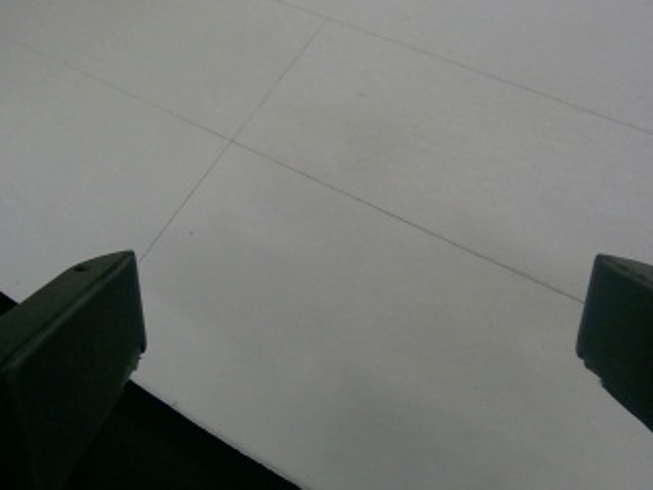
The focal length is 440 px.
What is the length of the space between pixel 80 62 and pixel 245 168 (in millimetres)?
119

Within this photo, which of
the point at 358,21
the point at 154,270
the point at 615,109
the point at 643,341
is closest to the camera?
the point at 643,341

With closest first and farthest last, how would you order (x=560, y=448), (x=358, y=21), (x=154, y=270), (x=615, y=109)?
1. (x=560, y=448)
2. (x=154, y=270)
3. (x=615, y=109)
4. (x=358, y=21)

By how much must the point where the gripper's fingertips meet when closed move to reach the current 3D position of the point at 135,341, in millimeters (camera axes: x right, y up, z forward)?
(-45, -11, -23)

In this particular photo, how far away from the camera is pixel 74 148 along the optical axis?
212 mm

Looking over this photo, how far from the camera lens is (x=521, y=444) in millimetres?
154

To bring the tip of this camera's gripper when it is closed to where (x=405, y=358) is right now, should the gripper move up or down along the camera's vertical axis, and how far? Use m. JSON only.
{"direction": "down", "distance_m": 0.034}

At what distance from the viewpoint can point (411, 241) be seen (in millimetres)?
187

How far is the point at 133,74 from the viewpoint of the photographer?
230 mm

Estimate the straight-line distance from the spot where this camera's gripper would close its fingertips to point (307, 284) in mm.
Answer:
70

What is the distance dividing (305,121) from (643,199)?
15.3 centimetres

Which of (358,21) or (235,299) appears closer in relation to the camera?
(235,299)

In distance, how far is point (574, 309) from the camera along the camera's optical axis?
173 millimetres

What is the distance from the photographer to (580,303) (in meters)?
0.174

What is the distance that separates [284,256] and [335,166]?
4.9 cm

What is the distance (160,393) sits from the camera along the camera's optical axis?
165 mm

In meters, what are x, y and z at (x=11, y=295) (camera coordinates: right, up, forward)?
(-0.133, -0.021, 0.182)

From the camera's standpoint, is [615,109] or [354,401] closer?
[354,401]

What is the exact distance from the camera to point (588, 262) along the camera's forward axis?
7.12 inches

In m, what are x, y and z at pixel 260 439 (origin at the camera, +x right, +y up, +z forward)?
(-0.024, -0.070, 0.157)

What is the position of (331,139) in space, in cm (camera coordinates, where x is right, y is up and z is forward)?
(0.2, 4.9, 20.9)

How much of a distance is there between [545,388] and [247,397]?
0.357ft

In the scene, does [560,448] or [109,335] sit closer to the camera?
[109,335]

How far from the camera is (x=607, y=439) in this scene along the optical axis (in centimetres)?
15.4

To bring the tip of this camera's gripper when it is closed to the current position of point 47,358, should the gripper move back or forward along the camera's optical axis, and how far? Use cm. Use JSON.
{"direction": "back", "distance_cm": 5.0}

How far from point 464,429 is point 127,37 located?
254mm

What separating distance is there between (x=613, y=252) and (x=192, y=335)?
173 mm
